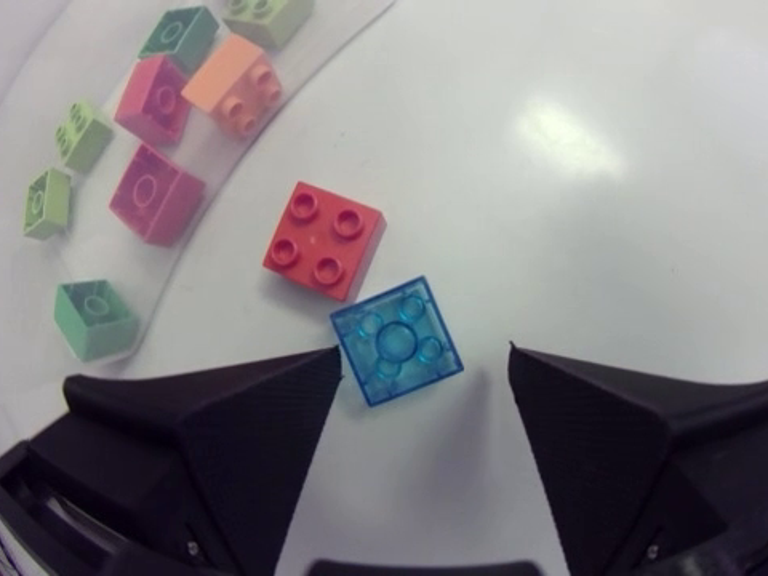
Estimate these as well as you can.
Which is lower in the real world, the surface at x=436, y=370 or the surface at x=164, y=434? The surface at x=436, y=370.
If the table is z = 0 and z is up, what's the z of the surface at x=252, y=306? Roughly 0.000 metres.
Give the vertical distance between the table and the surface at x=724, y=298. Roughly 0.000 metres.
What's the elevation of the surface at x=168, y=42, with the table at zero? Roughly 0.024 metres.
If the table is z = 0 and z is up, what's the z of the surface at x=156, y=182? Roughly 0.024 metres.
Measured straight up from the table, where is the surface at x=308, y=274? Roughly 0.019 metres.
